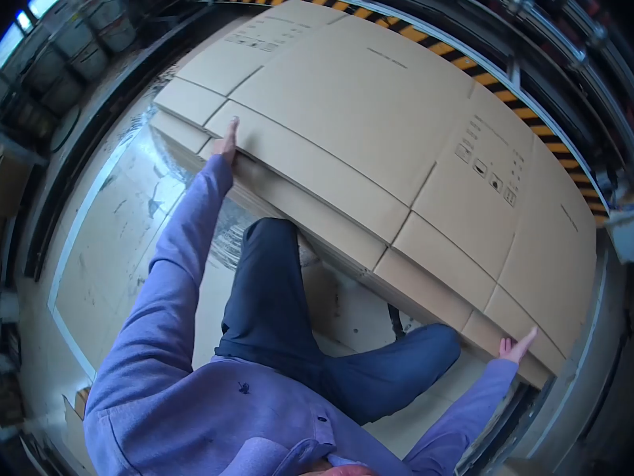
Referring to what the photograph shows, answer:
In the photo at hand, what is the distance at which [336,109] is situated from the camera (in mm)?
539

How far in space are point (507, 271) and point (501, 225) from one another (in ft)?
0.397

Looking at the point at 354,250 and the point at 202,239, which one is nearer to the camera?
the point at 202,239

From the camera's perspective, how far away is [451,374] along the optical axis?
698 mm

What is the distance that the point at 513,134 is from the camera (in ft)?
1.821

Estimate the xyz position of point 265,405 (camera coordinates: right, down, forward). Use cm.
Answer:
(-5.6, 18.2, 21.4)

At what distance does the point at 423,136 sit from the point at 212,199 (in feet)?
1.656

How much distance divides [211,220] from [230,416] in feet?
1.005

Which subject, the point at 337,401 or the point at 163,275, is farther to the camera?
the point at 337,401

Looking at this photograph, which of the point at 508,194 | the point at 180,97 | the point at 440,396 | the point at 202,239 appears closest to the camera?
the point at 202,239

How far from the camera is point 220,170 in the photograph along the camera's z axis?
0.438 metres

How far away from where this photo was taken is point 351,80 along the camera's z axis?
0.558 m

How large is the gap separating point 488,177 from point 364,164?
0.352 m

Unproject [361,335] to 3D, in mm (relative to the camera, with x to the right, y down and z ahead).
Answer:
(146, 319, 741)

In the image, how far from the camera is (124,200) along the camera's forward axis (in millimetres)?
793

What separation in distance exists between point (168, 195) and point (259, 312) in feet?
2.150

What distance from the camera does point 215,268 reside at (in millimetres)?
760

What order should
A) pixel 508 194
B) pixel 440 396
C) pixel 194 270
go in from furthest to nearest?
pixel 440 396 → pixel 508 194 → pixel 194 270

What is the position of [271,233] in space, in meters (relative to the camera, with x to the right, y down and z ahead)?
(-0.106, -0.010, 0.560)

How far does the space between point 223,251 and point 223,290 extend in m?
0.130

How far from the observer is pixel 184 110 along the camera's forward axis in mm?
551

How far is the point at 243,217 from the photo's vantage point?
0.806 meters
